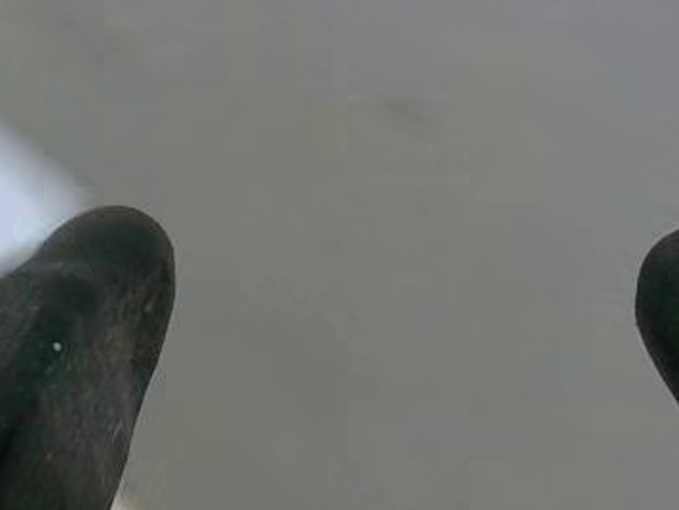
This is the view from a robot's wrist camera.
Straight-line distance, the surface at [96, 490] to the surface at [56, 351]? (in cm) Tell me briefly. The surface at [96, 490] and the surface at [56, 351] are 2 centimetres apart.
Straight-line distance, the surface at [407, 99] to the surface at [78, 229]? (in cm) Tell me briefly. The surface at [407, 99] and the surface at [78, 229] are 32 centimetres apart.
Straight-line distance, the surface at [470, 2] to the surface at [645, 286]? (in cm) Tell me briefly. The surface at [470, 2] and the surface at [645, 286] are 28 centimetres apart.
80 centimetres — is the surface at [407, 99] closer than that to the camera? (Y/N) Y
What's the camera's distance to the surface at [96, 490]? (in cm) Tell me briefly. The estimated depth of the surface at [96, 490] from the camera is 8 centimetres.
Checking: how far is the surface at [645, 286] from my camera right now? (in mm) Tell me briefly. The range from the camera to the surface at [645, 286] is 101 millimetres.
